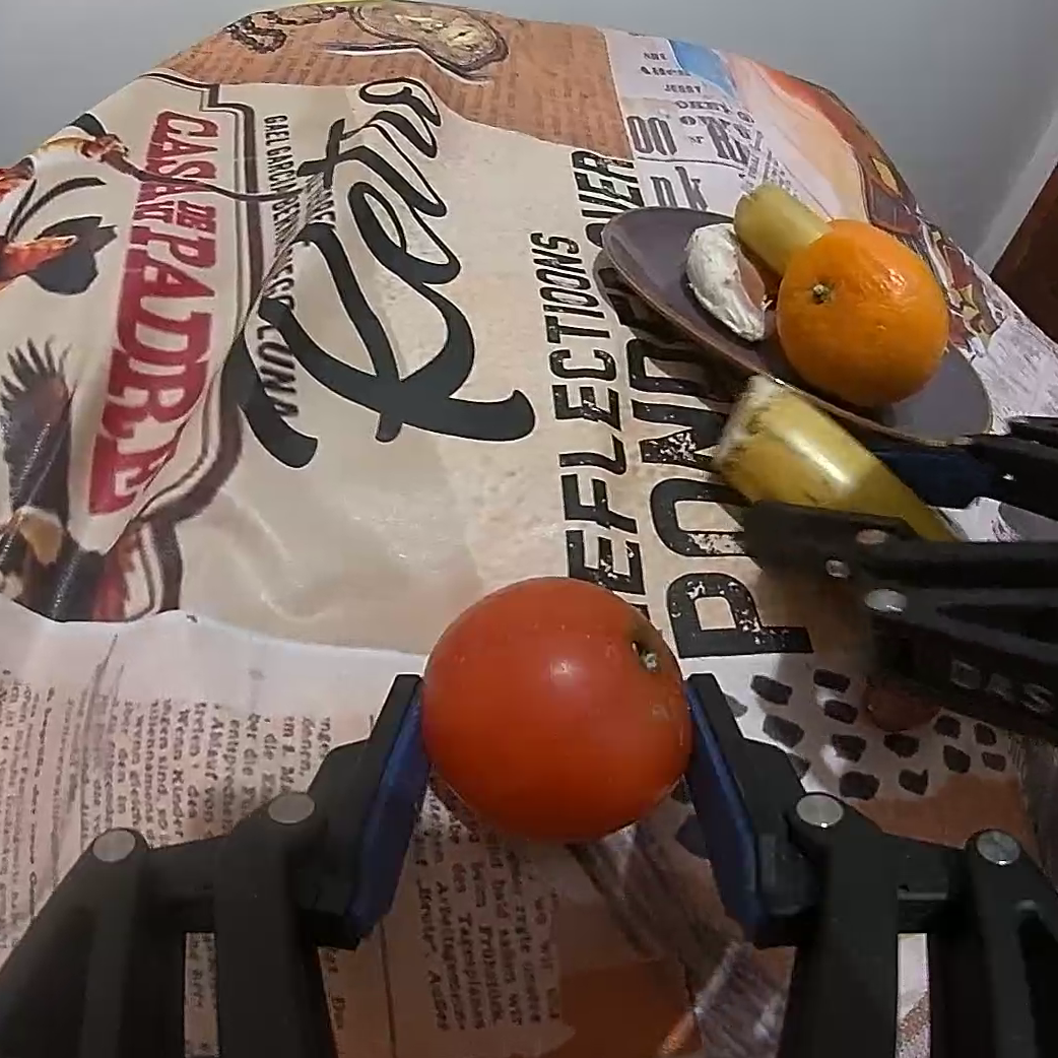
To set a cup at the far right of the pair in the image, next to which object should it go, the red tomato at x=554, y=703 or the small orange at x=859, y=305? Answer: The small orange.
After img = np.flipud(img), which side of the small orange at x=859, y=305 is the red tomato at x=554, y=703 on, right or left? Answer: Left.
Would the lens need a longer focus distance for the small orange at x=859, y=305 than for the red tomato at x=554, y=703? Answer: Yes.
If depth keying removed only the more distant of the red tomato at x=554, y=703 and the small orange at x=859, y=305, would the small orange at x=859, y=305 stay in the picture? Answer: No.
